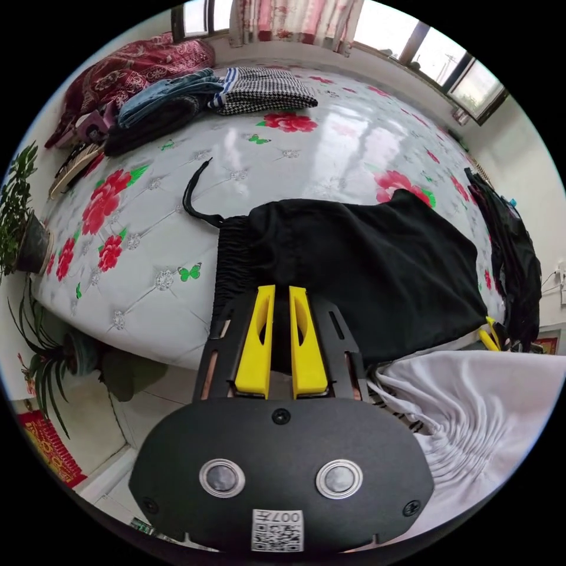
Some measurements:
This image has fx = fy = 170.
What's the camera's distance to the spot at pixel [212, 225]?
~23.5 cm
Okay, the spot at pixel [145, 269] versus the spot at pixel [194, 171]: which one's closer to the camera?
the spot at pixel [145, 269]
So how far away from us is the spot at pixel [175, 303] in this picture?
~20.5 cm
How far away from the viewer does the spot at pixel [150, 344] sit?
~19.3 cm
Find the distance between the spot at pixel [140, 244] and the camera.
~21.6 cm
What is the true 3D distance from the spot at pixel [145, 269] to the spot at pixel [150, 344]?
~11.8 cm
